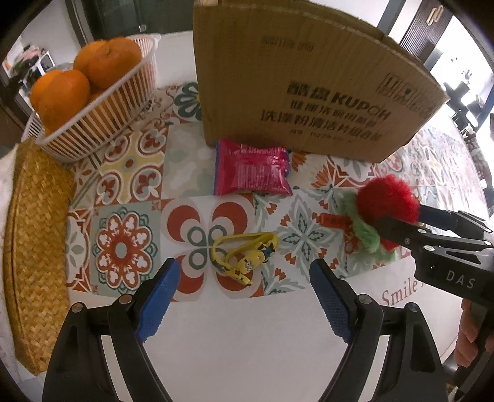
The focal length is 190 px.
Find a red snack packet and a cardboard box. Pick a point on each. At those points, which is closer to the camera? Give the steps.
Red snack packet: pixel (242, 166), depth ≈ 17.0 cm
Cardboard box: pixel (295, 74), depth ≈ 10.4 cm
Depths: 10.4 < 17.0
Answer: cardboard box
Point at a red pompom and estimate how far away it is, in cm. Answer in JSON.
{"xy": [390, 196], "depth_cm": 13.5}
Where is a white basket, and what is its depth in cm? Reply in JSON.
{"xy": [93, 126], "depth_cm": 15.2}
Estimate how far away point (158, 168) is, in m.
0.190
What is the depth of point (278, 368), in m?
0.137
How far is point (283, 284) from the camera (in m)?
0.164
